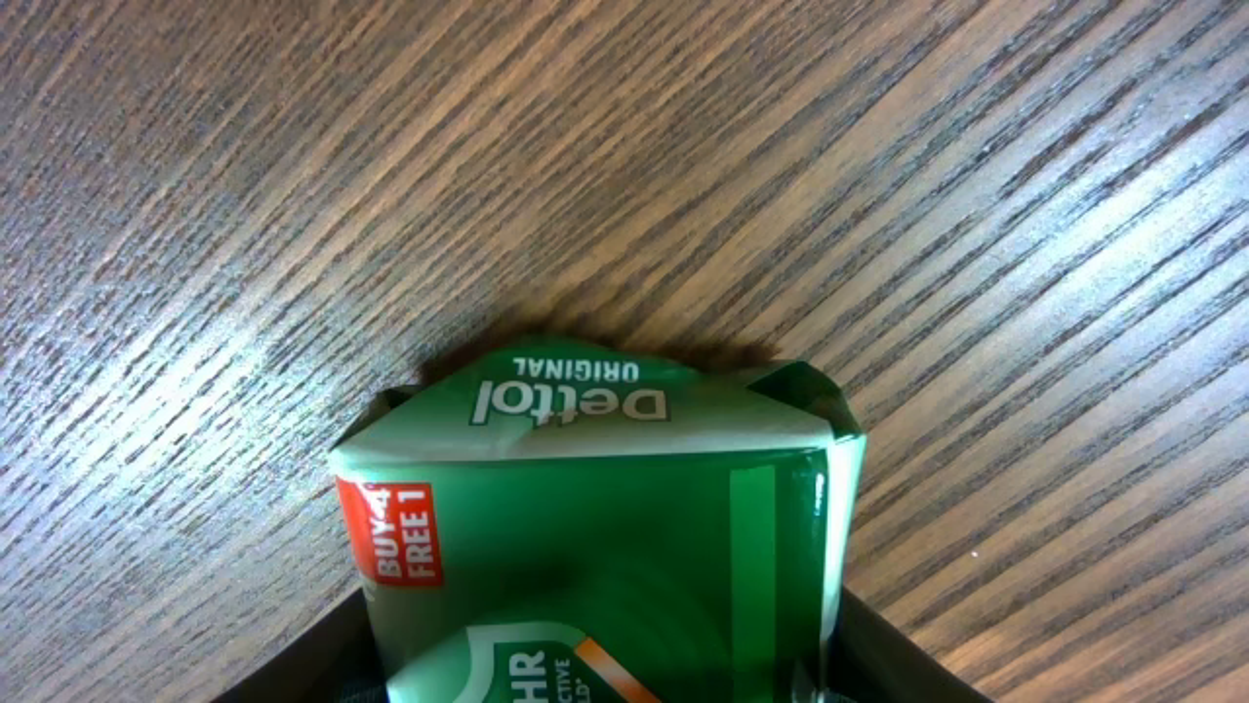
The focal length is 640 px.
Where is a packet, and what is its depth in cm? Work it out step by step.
Location: (596, 495)
Edge pixels: (346, 520), (847, 520)
Span in the image = 847 - 346 = 501 px
Real span ≈ 4.9 cm
Depth = focal length · real span / span in the image = 640 · 4.9 / 501 = 6.3 cm
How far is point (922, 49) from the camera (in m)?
0.071
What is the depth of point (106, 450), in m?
0.091
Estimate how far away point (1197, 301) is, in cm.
8.0
